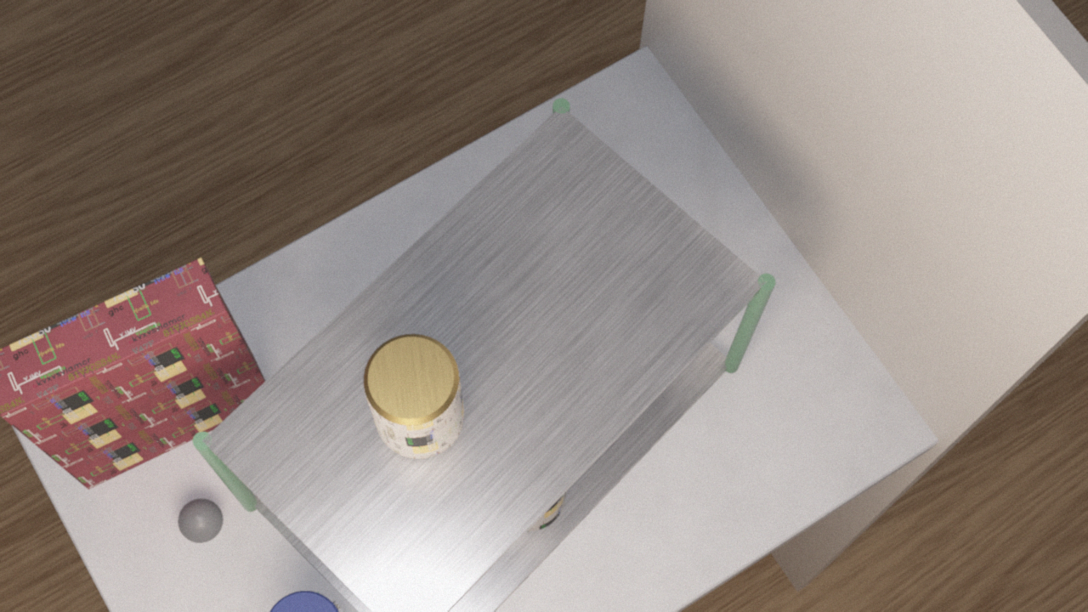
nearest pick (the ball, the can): The can.
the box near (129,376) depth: 1.3 meters.
